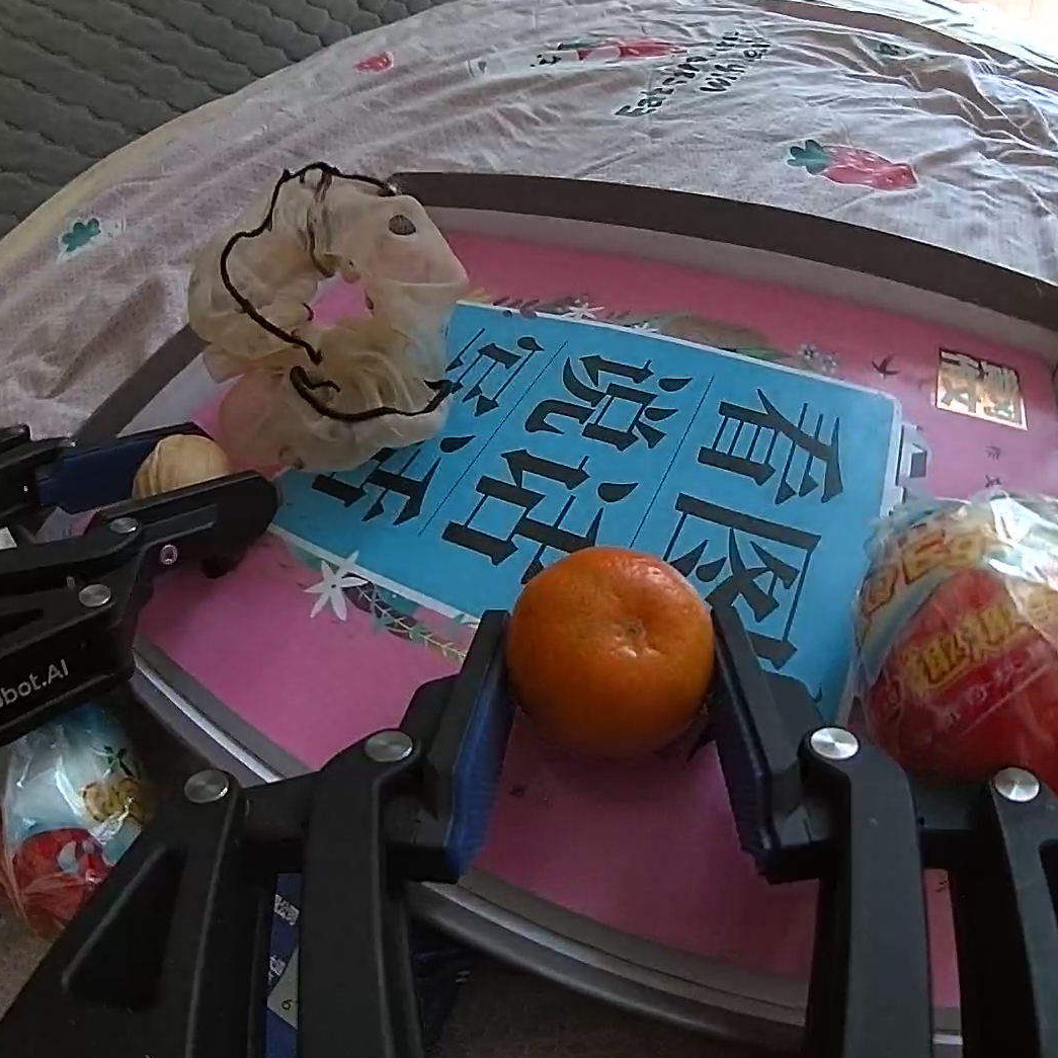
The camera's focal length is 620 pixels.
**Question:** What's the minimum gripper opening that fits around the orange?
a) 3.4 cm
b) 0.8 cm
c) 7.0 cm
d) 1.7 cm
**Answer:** a

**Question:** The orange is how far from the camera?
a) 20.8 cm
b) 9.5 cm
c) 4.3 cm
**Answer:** b

